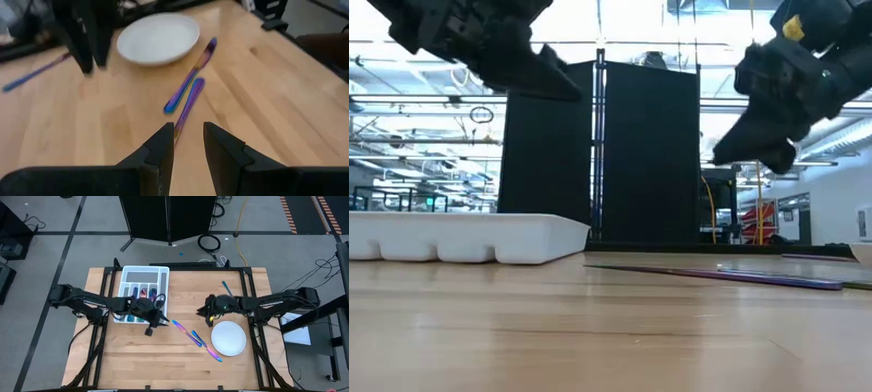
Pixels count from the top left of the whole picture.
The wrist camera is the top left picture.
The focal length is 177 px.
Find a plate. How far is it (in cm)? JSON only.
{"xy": [158, 37], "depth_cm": 44.0}
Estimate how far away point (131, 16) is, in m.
0.50
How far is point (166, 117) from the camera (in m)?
0.30
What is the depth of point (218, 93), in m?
0.32
